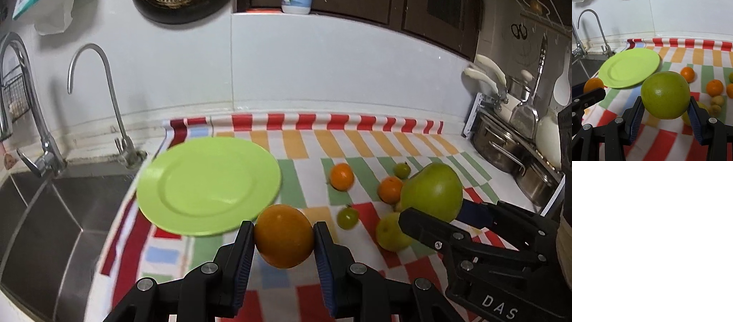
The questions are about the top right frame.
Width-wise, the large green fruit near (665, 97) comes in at 45 mm.
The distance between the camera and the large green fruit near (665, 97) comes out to 91 mm.
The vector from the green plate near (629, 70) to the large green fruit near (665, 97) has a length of 300 mm.
